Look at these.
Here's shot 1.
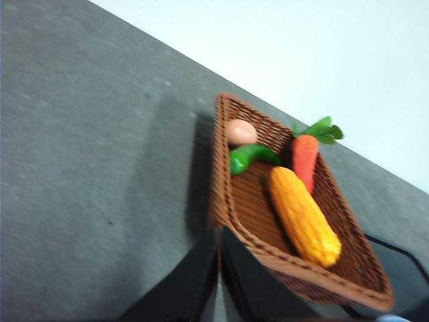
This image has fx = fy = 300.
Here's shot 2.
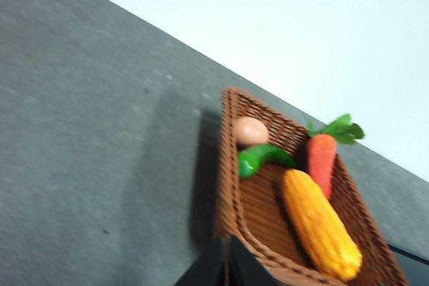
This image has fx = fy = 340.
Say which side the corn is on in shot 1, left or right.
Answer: right
